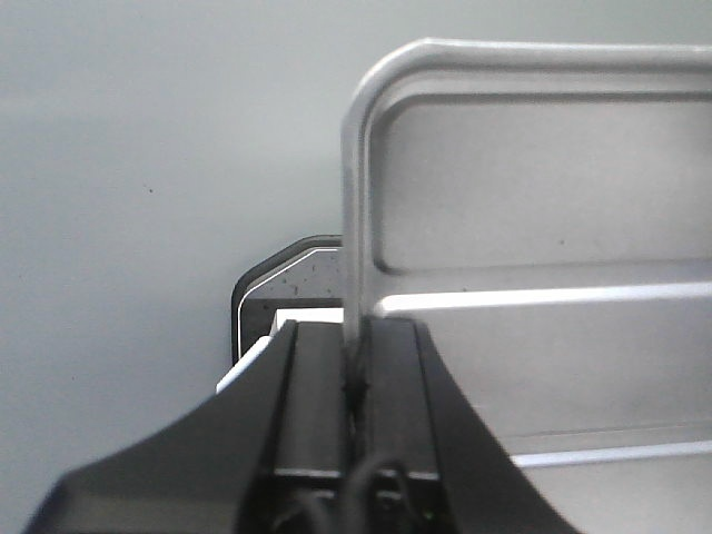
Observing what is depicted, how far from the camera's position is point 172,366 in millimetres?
1124

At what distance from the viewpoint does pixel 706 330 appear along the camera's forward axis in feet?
0.504

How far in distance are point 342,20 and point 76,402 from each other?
34.63 inches

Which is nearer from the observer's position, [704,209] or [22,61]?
[704,209]

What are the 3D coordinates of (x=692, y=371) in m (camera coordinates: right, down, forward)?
(0.107, 0.040, 0.167)

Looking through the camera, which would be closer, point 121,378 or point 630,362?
point 630,362

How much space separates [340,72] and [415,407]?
3.137 ft

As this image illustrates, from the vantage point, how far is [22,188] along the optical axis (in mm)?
994

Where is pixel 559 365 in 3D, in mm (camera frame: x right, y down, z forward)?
(58, 33, 147)

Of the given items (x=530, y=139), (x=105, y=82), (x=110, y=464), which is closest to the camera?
(x=110, y=464)

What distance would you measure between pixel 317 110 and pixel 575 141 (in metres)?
0.833

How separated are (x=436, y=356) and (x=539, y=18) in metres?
1.139

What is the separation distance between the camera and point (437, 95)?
13.4cm

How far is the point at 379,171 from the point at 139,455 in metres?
0.085

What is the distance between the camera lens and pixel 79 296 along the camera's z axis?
3.127 ft

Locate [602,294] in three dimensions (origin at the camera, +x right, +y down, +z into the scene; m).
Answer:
(0.063, 0.013, 0.133)

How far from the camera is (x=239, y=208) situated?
92.6cm

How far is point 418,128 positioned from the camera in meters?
0.133

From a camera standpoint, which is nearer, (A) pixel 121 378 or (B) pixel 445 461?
(B) pixel 445 461

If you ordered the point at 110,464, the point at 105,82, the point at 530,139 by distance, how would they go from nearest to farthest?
the point at 110,464 < the point at 530,139 < the point at 105,82

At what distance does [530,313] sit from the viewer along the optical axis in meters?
0.135

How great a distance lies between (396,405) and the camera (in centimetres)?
9.0

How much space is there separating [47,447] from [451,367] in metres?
1.230
